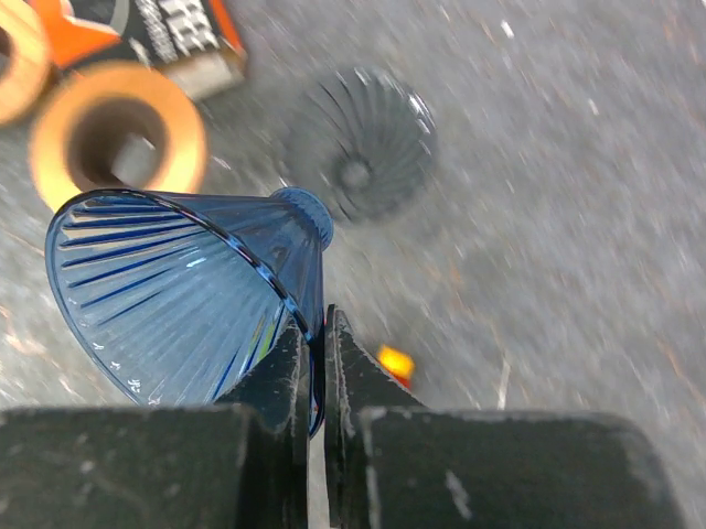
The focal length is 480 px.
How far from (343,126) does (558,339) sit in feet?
0.797

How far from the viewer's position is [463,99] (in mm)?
410

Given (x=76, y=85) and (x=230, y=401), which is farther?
(x=76, y=85)

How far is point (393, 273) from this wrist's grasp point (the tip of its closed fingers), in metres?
0.254

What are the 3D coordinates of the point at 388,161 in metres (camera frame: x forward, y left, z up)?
(0.376, -0.028, 0.081)

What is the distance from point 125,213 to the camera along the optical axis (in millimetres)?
143

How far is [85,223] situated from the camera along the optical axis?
0.140 meters

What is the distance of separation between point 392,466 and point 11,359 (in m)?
0.477

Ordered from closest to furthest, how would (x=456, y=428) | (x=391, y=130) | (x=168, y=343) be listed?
(x=456, y=428) → (x=168, y=343) → (x=391, y=130)

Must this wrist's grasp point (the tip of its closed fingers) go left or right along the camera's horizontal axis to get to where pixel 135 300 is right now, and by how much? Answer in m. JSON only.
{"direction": "left", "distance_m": 0.066}

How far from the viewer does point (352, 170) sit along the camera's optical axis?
40.2 centimetres

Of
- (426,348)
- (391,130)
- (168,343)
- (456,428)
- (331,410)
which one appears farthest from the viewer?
(426,348)

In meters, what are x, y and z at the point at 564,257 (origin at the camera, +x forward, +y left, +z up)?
(0.400, -0.172, 0.006)

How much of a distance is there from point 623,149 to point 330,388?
41.0 cm

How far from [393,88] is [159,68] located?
0.582 feet

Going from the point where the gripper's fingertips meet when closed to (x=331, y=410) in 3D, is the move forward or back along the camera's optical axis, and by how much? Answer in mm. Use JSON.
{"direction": "back", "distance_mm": 76}

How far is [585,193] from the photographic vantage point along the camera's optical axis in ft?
1.324

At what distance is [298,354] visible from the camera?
0.338 feet

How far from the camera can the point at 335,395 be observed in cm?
8.2

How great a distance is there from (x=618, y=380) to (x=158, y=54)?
1.450ft

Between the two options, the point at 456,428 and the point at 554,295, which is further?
the point at 554,295

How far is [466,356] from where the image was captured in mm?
394

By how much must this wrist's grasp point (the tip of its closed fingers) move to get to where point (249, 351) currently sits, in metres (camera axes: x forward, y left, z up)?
(0.019, 0.027, -0.014)

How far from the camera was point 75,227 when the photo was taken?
13.9cm

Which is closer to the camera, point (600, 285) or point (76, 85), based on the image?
point (76, 85)

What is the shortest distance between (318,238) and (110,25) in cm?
30.9

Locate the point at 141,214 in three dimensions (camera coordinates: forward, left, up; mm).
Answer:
(147, 67, 16)
